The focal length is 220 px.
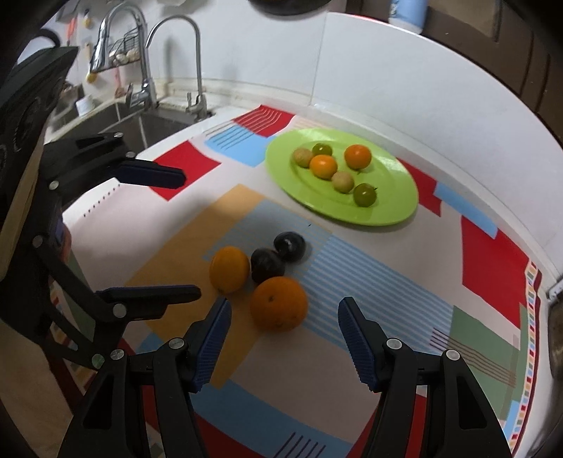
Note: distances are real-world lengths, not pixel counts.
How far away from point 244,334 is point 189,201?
0.160 meters

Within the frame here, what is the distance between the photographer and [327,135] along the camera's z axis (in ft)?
1.068

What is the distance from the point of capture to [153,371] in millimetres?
56

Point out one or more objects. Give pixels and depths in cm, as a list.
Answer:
- green plate (387, 211): 23.2 cm

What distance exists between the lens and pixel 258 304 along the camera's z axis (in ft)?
0.462

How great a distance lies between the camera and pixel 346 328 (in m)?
0.103

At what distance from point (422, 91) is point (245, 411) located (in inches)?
17.49

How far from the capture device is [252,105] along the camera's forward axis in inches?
16.04

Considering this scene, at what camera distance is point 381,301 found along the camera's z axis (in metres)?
0.181

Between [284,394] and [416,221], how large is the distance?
254 mm

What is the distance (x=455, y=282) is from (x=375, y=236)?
123 millimetres

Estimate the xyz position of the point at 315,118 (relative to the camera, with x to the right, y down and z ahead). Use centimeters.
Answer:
(5.7, -23.3, 35.9)

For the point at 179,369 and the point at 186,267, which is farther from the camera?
the point at 186,267

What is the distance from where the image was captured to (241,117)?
0.355 meters

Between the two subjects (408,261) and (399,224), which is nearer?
(408,261)

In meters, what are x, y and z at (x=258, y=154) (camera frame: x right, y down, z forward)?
(-0.038, -0.129, 0.298)

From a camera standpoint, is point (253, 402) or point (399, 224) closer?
point (253, 402)

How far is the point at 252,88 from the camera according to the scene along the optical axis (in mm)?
390
